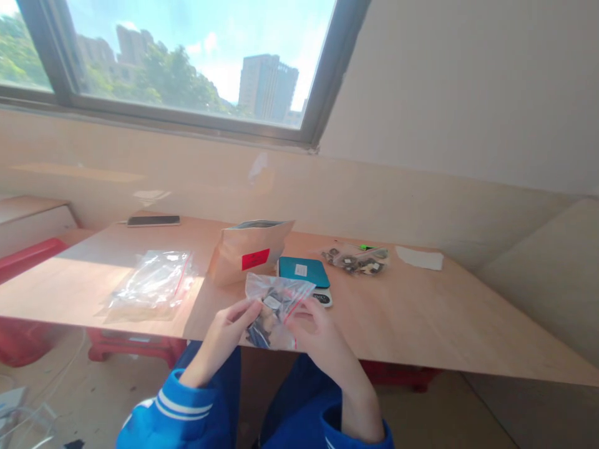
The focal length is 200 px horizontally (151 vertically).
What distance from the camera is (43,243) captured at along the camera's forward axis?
0.566 meters

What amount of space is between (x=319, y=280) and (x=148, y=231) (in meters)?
0.569

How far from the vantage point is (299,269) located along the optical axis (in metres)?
0.541

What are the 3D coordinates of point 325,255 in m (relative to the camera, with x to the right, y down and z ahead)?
(0.077, 0.132, 0.650)

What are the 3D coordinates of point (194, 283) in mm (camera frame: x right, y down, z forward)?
(-248, 187, 439)

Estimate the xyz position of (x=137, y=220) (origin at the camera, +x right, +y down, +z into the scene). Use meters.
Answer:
(-0.547, -0.019, 0.602)

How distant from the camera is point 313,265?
0.574 m

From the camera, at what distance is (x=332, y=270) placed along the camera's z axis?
1.988 feet

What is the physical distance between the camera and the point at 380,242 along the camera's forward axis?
846mm

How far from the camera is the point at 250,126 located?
0.574 m

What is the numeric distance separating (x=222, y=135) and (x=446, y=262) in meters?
0.950

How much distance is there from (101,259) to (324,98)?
0.813m

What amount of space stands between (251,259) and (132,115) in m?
0.653

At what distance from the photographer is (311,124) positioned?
58.5 cm

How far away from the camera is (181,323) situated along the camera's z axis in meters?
0.346

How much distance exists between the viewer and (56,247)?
574 millimetres
